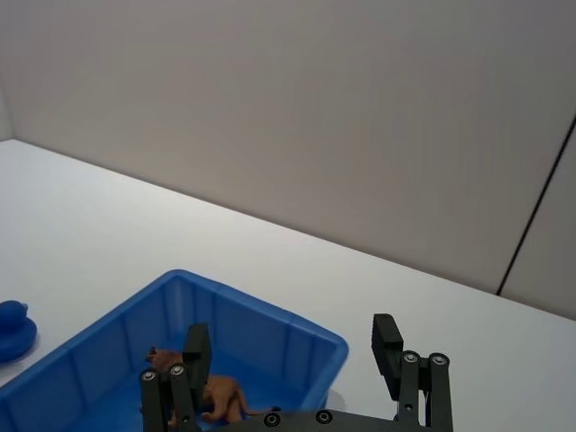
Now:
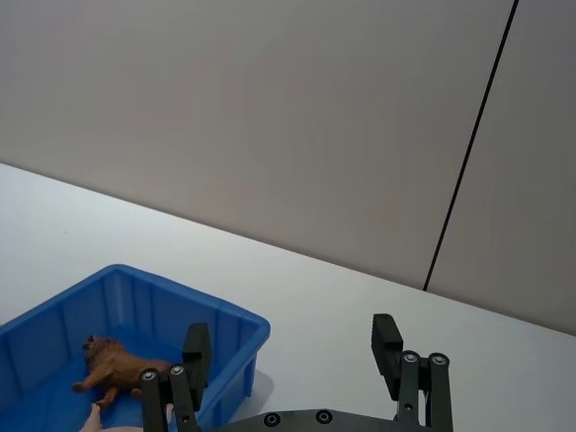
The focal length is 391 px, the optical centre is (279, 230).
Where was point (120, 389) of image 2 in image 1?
hidden
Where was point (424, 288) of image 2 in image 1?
[497, 292]
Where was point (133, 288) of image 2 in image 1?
[195, 296]
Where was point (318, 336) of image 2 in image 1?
hidden
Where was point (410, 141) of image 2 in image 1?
[494, 133]
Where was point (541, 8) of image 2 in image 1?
out of view
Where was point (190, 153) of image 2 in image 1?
[242, 144]
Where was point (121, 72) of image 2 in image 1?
[170, 58]
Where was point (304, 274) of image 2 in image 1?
[366, 275]
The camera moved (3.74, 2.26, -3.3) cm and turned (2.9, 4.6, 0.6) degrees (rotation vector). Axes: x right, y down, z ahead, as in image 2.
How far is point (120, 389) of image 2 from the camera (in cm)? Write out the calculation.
In image 1: hidden, so can't triangulate
Depth by eye ≈ 32.6 cm
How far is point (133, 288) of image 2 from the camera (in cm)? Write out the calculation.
In image 1: (195, 296)
Lens distortion: small
With the camera's turn undone = (195, 296) rotated by (-2.9, -4.6, -0.6) degrees = (161, 319)
Parallax in y = 319 - 288 = 31 px
Pixels from centre = 319 - 230 = 89 px
Depth = (focal length * move down - pixels from centre * move ahead) / parallax = (391 * 2.26 - 89 * (-3.3)) / 31 = (883.66 - (-293.7)) / 31 = 1177.36 / 31 = 38.0 cm
